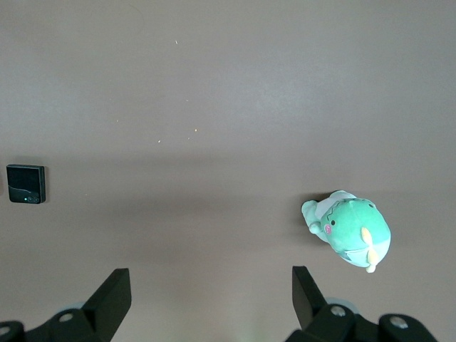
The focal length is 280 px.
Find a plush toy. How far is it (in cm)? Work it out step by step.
Pixel: (349, 222)
Opposite edges: (331, 246), (369, 200)
Size in pixels = √((369 - 331)² + (246 - 200)²) = 60 px
True size ≈ 9.9 cm
Depth = focal length × true size / size in pixels = 280 × 9.9 / 60 = 46.2 cm
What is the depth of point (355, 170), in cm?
58.4
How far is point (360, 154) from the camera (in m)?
0.578
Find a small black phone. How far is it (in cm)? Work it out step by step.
Pixel: (26, 178)
Opposite edges: (26, 165), (26, 202)
Size in pixels = 202 - 165 = 37 px
True size ≈ 8.3 cm
Depth = focal length × true size / size in pixels = 280 × 8.3 / 37 = 62.8 cm
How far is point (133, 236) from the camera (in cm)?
62.4
